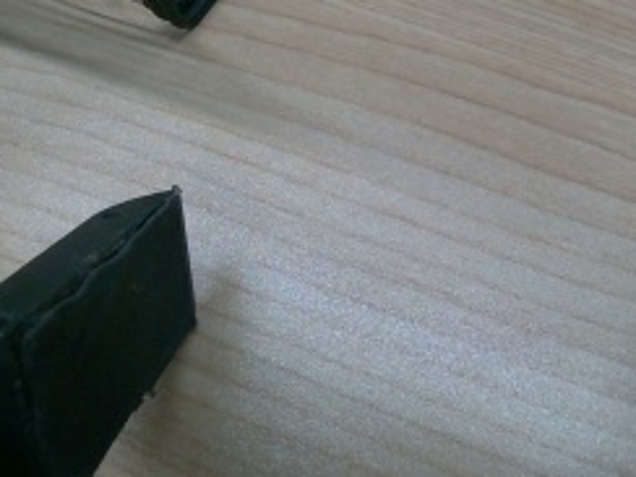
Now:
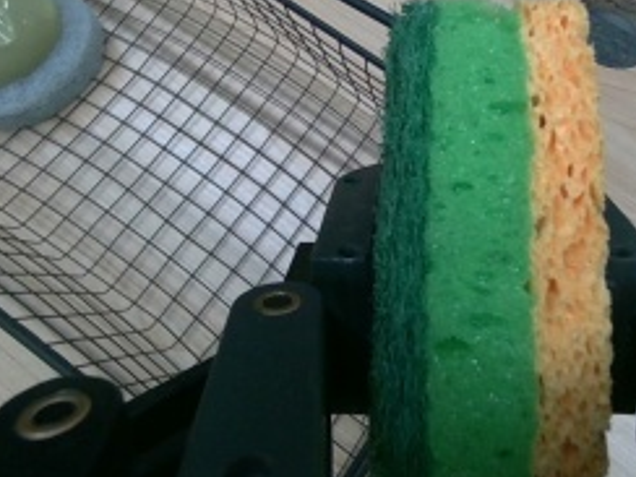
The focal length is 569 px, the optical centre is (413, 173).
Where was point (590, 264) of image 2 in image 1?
moved
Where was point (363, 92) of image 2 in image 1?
out of view
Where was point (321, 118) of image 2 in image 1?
out of view
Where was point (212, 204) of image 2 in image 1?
out of view
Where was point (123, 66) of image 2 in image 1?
out of view
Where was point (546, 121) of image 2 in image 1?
moved
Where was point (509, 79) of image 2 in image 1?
moved
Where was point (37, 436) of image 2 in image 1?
on the gripper
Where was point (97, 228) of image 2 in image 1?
out of view
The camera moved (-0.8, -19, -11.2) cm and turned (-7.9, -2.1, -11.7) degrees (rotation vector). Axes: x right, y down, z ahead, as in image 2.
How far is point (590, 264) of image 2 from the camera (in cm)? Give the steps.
Same point in image 1: it moved, so can't triangulate
Depth ≈ 6.6 cm
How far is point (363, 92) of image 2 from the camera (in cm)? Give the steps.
Same point in image 1: out of view, so can't triangulate
Depth ≈ 28.9 cm
